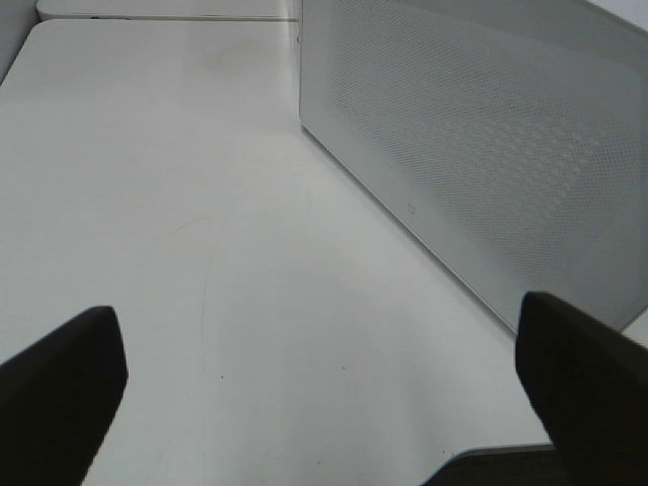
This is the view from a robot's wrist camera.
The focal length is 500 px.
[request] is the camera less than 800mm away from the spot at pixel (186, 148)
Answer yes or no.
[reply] Yes.
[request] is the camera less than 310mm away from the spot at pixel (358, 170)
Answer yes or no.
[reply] No.
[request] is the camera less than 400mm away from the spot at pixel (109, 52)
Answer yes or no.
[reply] No.
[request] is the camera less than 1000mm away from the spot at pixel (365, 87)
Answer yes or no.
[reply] Yes.
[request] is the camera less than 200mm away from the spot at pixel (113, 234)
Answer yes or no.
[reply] No.
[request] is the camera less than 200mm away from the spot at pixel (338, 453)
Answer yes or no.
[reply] No.
